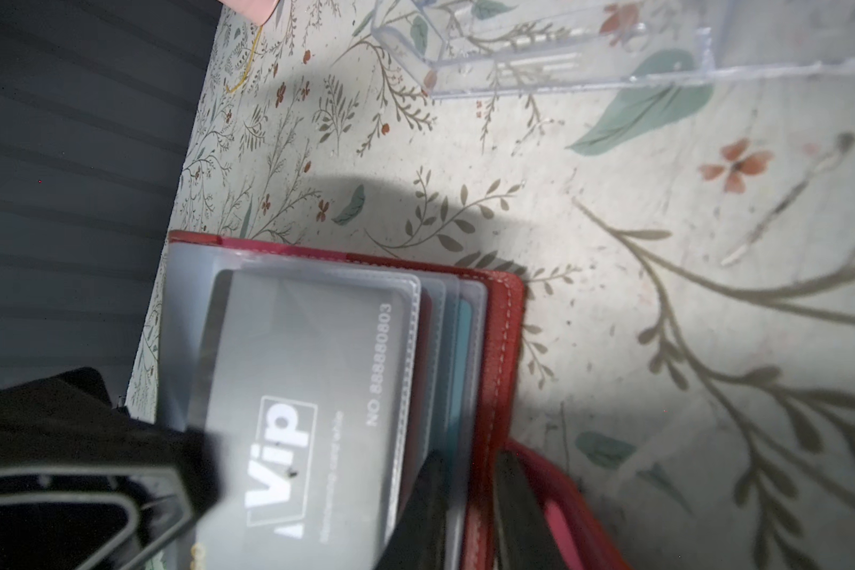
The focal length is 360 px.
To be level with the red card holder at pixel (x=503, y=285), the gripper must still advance 25 millimetres.
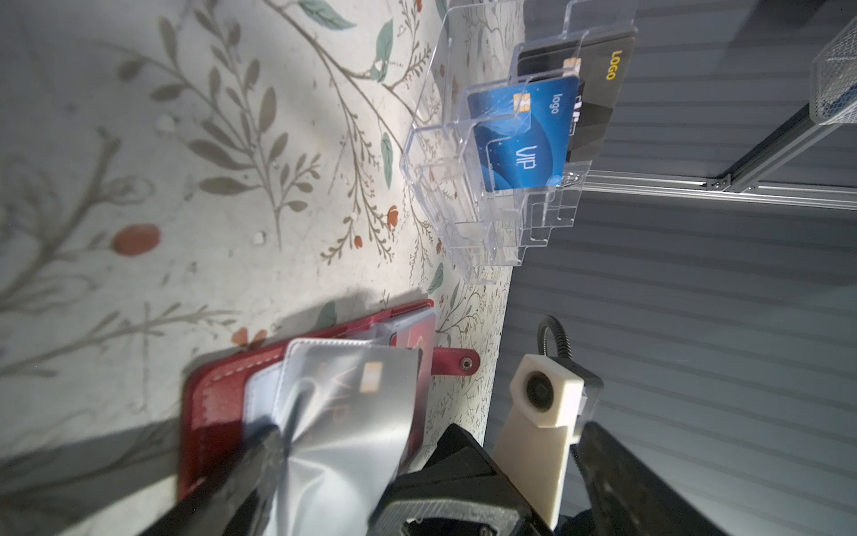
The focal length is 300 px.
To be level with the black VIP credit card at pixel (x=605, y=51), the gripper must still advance 114 millimetres.
